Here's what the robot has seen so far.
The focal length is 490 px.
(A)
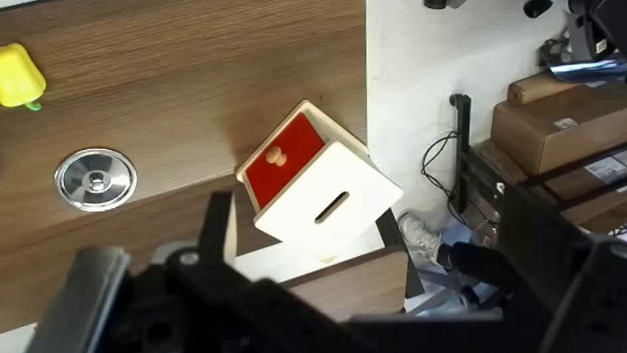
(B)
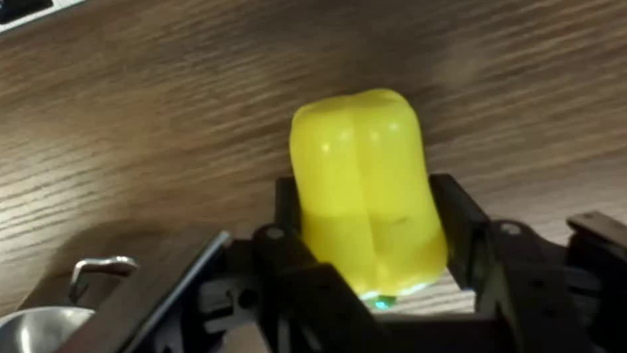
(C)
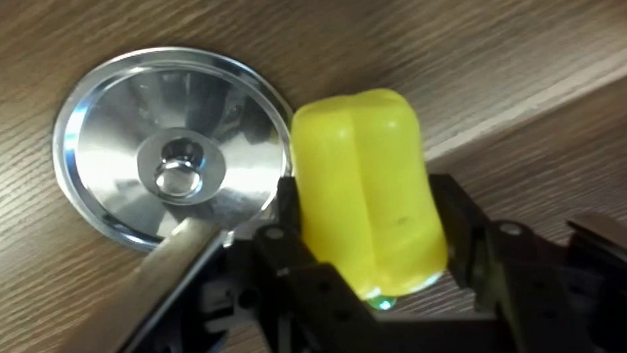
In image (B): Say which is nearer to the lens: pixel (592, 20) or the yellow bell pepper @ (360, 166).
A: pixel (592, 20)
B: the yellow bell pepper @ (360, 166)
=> B
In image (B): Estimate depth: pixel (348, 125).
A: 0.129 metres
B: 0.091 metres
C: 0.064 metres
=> A
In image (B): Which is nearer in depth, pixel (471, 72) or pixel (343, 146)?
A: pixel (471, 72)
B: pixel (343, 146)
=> B
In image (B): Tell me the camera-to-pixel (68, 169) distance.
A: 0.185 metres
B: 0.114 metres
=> A
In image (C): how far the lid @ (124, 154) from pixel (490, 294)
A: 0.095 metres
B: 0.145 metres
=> B
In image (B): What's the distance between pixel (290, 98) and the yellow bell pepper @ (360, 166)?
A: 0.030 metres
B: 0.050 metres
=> B
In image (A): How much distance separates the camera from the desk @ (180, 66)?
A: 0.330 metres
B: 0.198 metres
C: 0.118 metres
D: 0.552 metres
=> D
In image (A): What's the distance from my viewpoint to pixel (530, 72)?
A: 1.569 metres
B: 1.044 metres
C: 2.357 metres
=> A
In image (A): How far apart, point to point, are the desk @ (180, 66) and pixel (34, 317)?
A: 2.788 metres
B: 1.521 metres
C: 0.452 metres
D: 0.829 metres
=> C
